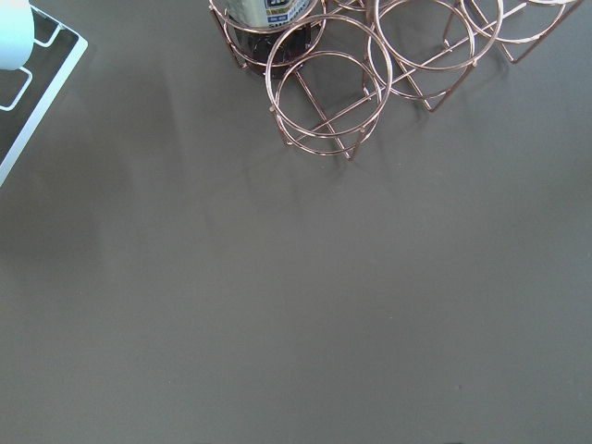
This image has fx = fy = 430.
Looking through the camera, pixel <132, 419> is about 16.4in away.
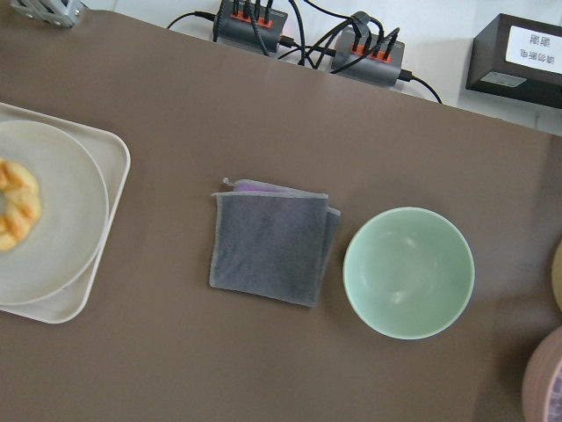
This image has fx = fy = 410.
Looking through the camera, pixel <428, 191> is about 18.6in away.
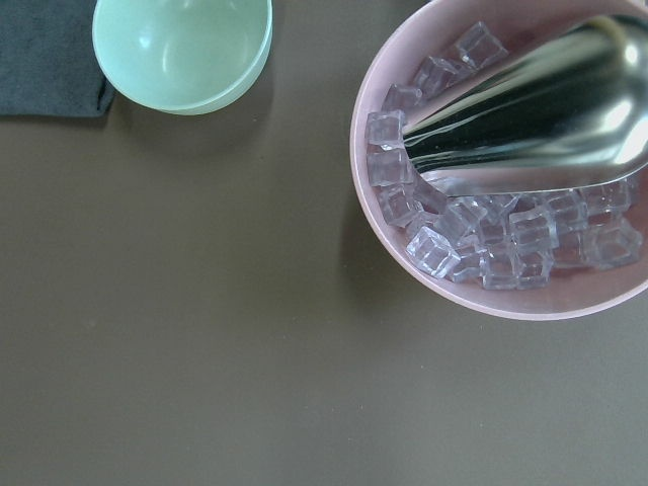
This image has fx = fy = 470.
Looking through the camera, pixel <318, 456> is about 13.8in away.
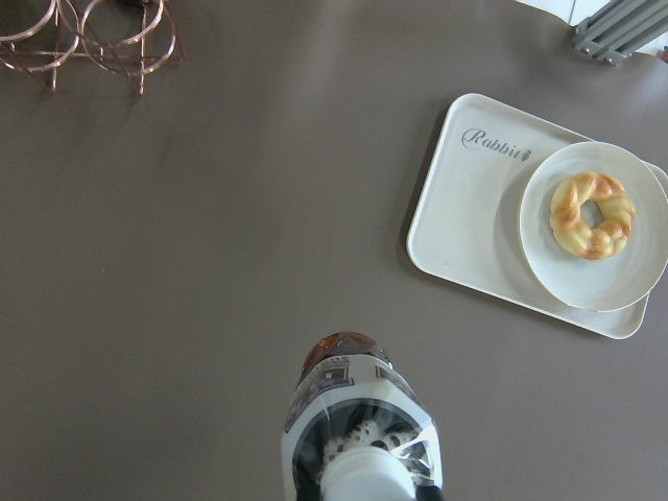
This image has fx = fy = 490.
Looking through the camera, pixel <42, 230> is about 19.3in away.
